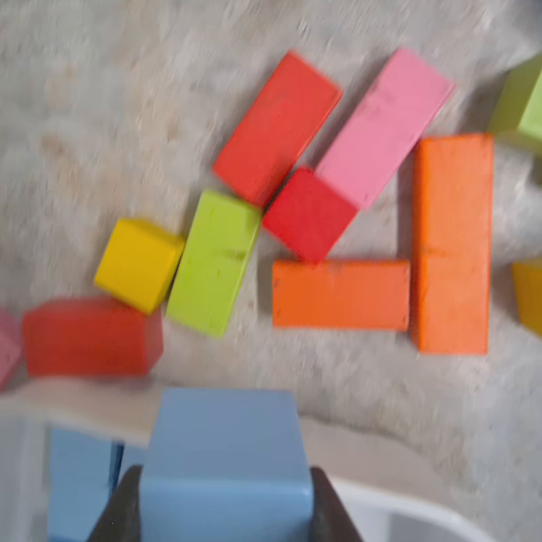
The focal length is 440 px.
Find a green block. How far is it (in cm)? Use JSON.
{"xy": [220, 240], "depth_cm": 20.1}
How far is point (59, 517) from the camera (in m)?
0.207
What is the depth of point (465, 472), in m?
0.212
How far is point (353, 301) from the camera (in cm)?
19.6
